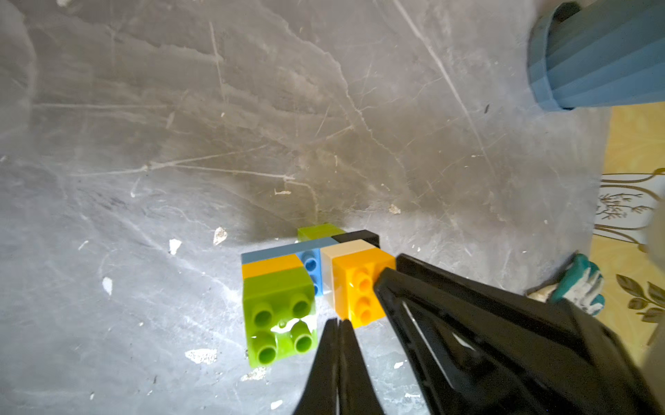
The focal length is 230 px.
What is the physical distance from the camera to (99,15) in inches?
5.48

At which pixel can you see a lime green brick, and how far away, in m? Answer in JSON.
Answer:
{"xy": [278, 305], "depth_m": 0.103}

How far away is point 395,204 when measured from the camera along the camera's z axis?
246 millimetres

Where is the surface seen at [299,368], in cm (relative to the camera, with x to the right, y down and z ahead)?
(-3.3, 14.6, 21.7)

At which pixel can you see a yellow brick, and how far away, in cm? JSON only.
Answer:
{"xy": [359, 284], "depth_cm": 11.9}

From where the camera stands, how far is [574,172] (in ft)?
1.318

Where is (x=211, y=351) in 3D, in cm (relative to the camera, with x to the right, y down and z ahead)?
(-9.8, 11.2, 18.3)

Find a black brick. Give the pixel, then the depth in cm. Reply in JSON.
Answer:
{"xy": [359, 236], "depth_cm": 17.2}

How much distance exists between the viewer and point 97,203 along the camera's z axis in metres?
0.147

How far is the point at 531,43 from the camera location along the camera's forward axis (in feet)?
1.020

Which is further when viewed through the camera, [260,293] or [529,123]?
[529,123]

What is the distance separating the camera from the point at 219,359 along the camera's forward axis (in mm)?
187

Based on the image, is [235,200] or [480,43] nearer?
[235,200]

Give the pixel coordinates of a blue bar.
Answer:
(311, 264)

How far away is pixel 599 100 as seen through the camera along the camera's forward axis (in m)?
0.292

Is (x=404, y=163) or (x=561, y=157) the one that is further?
(x=561, y=157)

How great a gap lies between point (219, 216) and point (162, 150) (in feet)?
0.182

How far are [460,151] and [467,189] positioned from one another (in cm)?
4.6

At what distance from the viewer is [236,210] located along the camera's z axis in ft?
0.595

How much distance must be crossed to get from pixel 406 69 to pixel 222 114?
18.1 centimetres

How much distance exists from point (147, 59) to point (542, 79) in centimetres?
43.3
